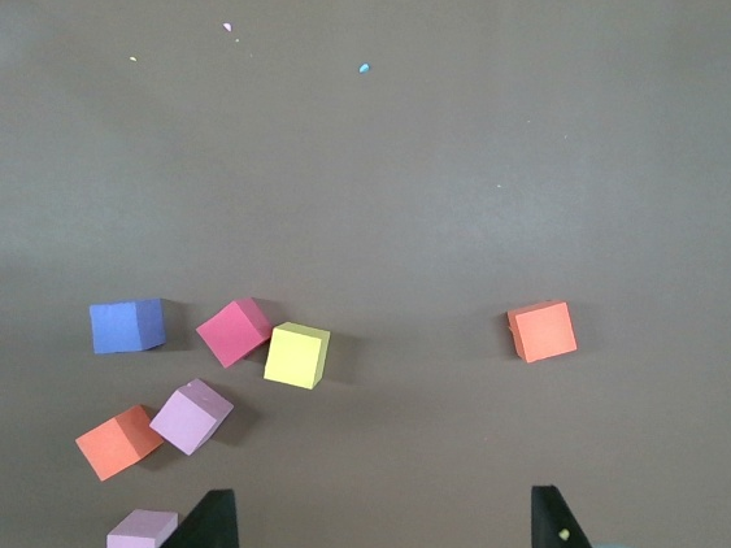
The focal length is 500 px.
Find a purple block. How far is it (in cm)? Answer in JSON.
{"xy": [195, 412], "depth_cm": 60.8}
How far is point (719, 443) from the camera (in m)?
0.660
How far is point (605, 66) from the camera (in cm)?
61.4
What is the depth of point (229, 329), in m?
0.598
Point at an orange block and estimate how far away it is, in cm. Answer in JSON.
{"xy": [117, 444], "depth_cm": 61.4}
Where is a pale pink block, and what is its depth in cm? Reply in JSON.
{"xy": [146, 529], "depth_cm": 64.1}
